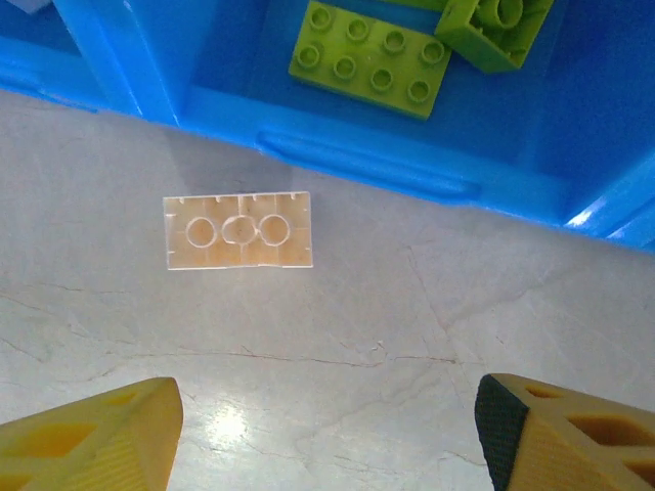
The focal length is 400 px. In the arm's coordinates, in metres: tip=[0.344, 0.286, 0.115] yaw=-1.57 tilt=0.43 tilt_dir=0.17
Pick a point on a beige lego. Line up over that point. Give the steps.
Beige lego: pixel (230, 230)
Where the gripper would land: (344, 312)
Error right in the picture: about -0.047 m
Error up in the picture: about 0.040 m
Picture right, in the arm's axes = (cos(yaw), sin(yaw)) = (cos(-1.57), sin(-1.57)) = (0.001, -1.000)
Picture up, in the arm's axes = (-sin(yaw), cos(yaw)) = (1.000, 0.001)
Move = error right * picture right + error up * picture up = -0.047 * (0.001, -1.000) + 0.040 * (1.000, 0.001) = (0.040, 0.047) m
Goal = tip + move = (0.344, 0.286) + (0.040, 0.047) = (0.384, 0.333) m
Length of the move = sqrt(0.040^2 + 0.047^2) = 0.062 m
Lined up to begin with (within 0.02 m)? 0.062 >= 0.02, so no
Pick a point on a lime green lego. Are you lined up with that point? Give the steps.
Lime green lego: pixel (366, 58)
Where the gripper would land: (344, 312)
Error right in the picture: about 0.012 m
Error up in the picture: about 0.110 m
Picture right, in the arm's axes = (cos(yaw), sin(yaw)) = (cos(-1.57), sin(-1.57)) = (0.001, -1.000)
Picture up, in the arm's axes = (-sin(yaw), cos(yaw)) = (1.000, 0.001)
Move = error right * picture right + error up * picture up = 0.012 * (0.001, -1.000) + 0.110 * (1.000, 0.001) = (0.110, -0.012) m
Goal = tip + move = (0.344, 0.286) + (0.110, -0.012) = (0.454, 0.274) m
Length of the move = sqrt(0.110^2 + (-0.012)^2) = 0.111 m
Lined up (within 0.02 m)? 0.111 >= 0.02, so no
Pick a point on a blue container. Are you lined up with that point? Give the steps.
Blue container: pixel (547, 143)
Where the gripper would land: (344, 312)
Error right in the picture: about 0.085 m
Error up in the picture: about 0.074 m
Picture right, in the arm's axes = (cos(yaw), sin(yaw)) = (cos(-1.57), sin(-1.57)) = (0.001, -1.000)
Picture up, in the arm's axes = (-sin(yaw), cos(yaw)) = (1.000, 0.001)
Move = error right * picture right + error up * picture up = 0.085 * (0.001, -1.000) + 0.074 * (1.000, 0.001) = (0.074, -0.085) m
Goal = tip + move = (0.344, 0.286) + (0.074, -0.085) = (0.418, 0.201) m
Length of the move = sqrt(0.074^2 + (-0.085)^2) = 0.113 m
Lined up (within 0.02 m)? 0.113 >= 0.02, so no
